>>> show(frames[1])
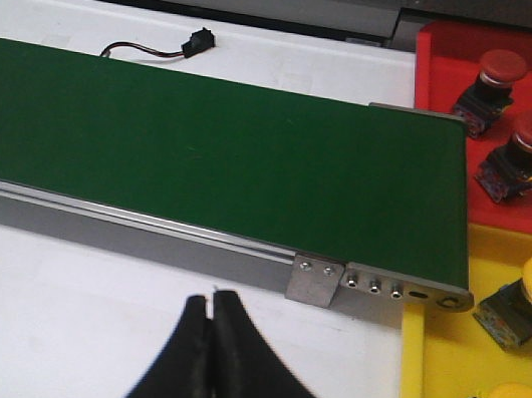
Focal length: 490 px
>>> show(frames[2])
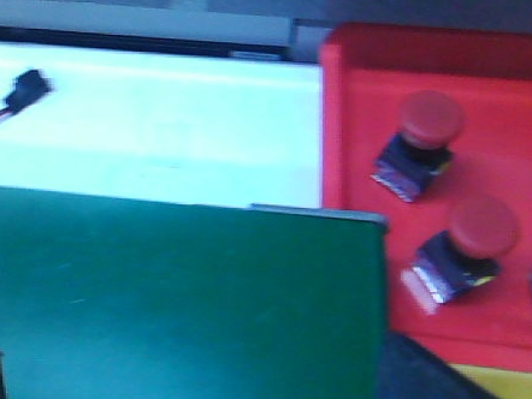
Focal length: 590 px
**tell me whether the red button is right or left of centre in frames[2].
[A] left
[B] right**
[B] right

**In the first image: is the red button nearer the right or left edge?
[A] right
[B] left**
[A] right

